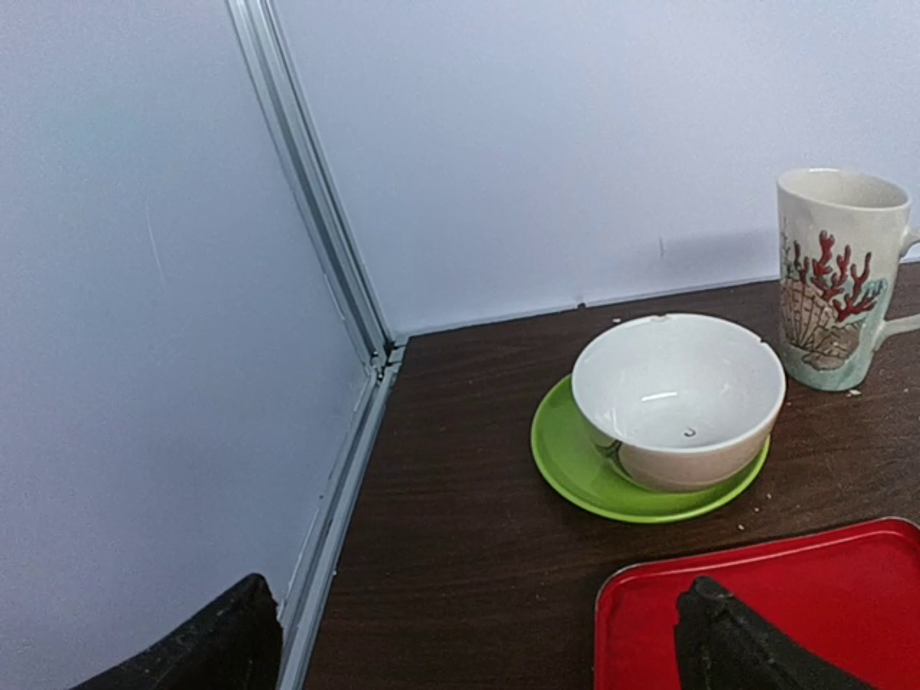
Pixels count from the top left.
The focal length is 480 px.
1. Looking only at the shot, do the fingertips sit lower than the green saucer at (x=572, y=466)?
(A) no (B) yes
B
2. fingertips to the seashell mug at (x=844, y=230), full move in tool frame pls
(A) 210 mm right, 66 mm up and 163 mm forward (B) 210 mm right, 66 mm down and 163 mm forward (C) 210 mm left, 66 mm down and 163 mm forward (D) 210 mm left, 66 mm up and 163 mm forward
A
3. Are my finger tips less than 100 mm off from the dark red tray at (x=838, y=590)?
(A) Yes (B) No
B
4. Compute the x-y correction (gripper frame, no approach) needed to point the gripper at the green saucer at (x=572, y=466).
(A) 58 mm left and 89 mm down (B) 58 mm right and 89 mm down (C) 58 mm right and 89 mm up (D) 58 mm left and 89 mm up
B
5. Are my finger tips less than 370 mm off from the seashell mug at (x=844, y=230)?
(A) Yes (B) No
A
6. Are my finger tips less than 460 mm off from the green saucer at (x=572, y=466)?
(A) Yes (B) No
A
